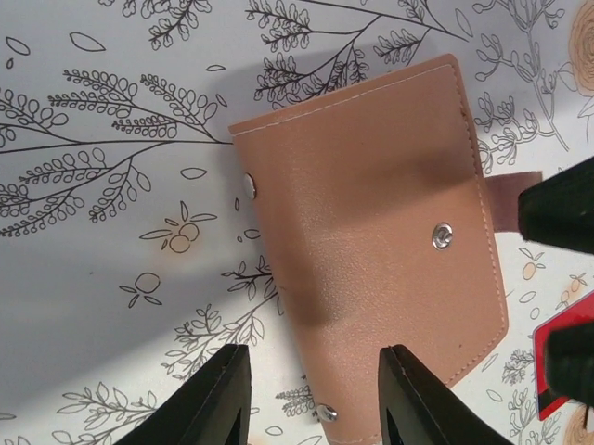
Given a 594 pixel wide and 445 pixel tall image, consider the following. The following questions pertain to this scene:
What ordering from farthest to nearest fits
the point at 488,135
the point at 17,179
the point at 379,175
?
the point at 488,135 → the point at 379,175 → the point at 17,179

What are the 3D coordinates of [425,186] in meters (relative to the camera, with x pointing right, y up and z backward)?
(0.039, 0.011, -0.121)

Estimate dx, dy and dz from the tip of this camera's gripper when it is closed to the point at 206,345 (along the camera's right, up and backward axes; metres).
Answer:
(-0.030, -0.001, -0.019)

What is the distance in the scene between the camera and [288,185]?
101 mm

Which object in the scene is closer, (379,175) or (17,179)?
(17,179)

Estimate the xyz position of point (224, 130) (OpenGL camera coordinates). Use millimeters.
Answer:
(-19, 24, -107)

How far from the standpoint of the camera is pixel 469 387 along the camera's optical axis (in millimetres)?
169

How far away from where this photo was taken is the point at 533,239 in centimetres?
11.0

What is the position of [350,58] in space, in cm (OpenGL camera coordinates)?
(1.6, 4.9, -12.0)

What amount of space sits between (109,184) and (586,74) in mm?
195

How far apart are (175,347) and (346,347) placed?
47mm

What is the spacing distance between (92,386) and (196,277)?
0.121 feet

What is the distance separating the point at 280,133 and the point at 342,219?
28 mm

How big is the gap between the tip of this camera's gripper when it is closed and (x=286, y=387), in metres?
0.039

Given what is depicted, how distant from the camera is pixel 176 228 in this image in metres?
0.106

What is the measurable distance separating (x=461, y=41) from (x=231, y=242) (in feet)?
0.345

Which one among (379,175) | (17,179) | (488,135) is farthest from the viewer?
(488,135)

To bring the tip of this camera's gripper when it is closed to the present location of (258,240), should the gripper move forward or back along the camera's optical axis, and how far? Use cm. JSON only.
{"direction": "forward", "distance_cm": 2.1}

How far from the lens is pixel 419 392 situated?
0.070 m

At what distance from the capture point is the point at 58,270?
0.313 ft

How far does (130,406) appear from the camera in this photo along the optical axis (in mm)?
108

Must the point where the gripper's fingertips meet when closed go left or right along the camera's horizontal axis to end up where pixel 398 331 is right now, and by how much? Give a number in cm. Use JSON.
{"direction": "right", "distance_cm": 2.6}

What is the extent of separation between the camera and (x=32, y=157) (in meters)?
0.090

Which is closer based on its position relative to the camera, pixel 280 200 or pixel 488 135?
pixel 280 200

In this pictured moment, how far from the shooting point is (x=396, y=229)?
4.61 inches

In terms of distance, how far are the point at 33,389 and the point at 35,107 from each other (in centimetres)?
6.6
